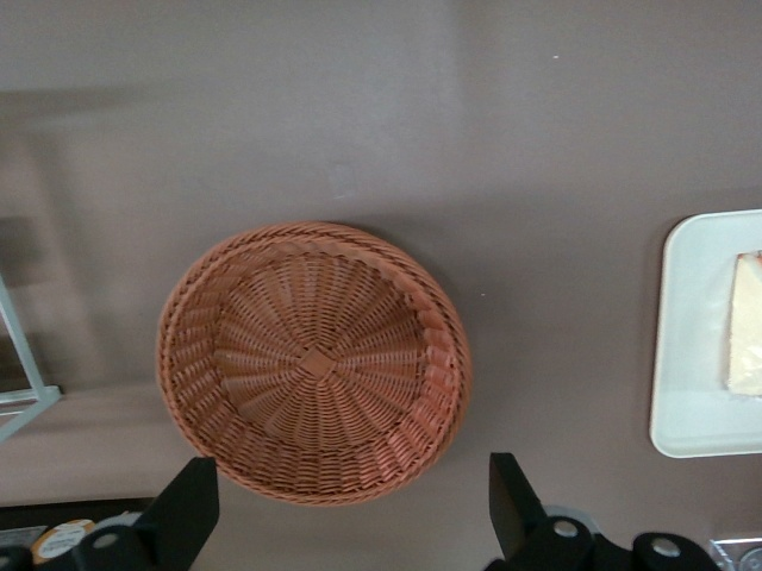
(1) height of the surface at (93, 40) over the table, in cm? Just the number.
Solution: 0.0
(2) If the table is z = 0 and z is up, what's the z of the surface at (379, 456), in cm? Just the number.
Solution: 4.5
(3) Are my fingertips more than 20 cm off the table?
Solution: Yes
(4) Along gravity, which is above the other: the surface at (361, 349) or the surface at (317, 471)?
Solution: surface at (317, 471)
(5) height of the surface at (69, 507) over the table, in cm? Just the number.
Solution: 2.3
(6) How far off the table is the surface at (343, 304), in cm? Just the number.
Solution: 1.5
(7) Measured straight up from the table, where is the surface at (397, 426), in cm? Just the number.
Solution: 3.4
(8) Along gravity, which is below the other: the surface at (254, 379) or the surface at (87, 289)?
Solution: surface at (87, 289)
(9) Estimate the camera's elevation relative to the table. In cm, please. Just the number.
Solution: 44.3
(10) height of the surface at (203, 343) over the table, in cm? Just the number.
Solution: 3.7
